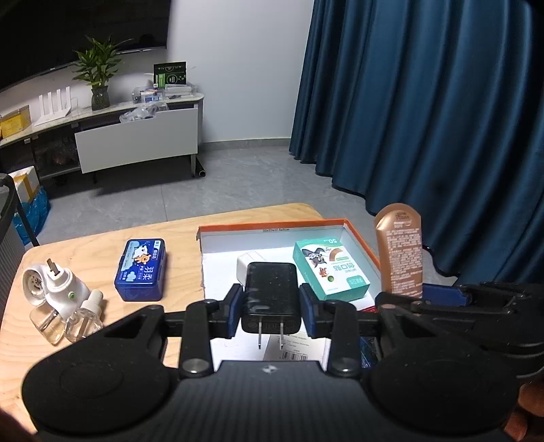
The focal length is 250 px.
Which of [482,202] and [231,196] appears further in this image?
[231,196]

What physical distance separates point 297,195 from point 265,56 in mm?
942

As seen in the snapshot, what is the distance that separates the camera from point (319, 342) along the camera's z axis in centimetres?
23.8

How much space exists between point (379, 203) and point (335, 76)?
0.752m

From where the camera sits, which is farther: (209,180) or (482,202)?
(209,180)

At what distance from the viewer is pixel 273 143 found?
70.77 inches

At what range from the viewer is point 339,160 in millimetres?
1341

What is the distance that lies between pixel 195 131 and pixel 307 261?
3.285ft

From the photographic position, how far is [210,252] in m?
0.359

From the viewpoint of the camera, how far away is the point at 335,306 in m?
0.106

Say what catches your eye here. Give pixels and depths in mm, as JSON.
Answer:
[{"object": "black charger plug", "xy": [271, 296], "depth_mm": 143}, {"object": "orange-rimmed white box", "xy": [272, 227], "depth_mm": 361}, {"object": "blue tin", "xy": [143, 270], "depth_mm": 280}, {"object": "green-and-white carton", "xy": [332, 270], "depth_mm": 313}, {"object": "TV cabinet", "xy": [136, 136], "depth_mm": 965}, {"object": "wooden table", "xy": [85, 252], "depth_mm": 326}]

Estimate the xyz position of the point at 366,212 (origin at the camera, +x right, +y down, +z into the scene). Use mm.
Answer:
(490, -106, 1256)

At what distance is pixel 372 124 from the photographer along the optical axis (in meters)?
1.129

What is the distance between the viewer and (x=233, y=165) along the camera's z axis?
4.927 feet

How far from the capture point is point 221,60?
4.154 ft

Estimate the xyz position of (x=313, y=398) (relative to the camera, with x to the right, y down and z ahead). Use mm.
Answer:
(9, 38, 48)

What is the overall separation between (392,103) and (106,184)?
1.546 meters

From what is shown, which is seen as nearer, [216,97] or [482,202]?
[482,202]
